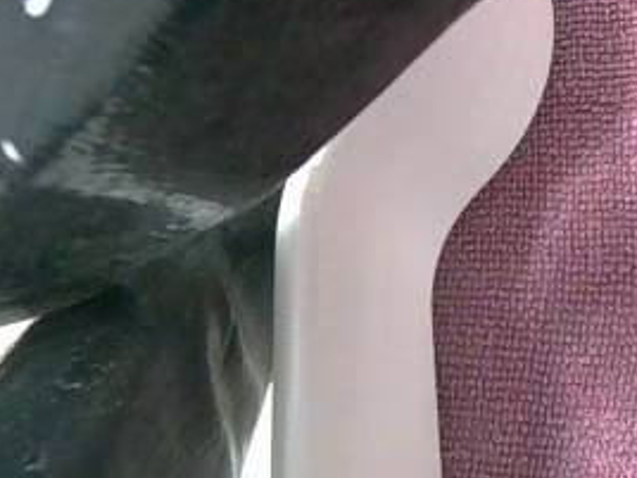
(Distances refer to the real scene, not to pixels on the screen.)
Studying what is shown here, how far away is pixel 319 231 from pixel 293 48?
3.9cm

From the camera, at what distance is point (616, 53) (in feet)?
0.404

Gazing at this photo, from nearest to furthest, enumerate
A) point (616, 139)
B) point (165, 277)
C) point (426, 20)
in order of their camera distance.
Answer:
point (426, 20) → point (165, 277) → point (616, 139)

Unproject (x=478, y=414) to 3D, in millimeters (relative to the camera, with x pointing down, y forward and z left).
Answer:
(22, 121, -20)

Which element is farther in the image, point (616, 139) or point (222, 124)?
point (616, 139)

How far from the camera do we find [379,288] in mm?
98

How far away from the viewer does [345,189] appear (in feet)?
0.308

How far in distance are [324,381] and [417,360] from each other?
0.053 feet

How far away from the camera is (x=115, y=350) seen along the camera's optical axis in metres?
0.069

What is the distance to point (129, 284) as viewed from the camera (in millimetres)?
74

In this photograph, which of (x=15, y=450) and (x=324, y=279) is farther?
(x=324, y=279)

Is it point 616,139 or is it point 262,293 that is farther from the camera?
point 616,139

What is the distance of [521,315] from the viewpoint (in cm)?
12.2

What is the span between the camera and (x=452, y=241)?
124 mm

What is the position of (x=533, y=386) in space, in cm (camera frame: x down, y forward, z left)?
(1.8, 12.0, -2.7)

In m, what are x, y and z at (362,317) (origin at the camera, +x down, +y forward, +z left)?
(0.008, 0.096, -0.004)

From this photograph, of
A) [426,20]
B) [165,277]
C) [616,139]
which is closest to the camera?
[426,20]

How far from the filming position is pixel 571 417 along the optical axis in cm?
11.8

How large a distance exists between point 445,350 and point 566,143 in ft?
0.101

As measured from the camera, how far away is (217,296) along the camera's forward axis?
8.0 centimetres

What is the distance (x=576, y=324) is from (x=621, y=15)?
0.137 feet
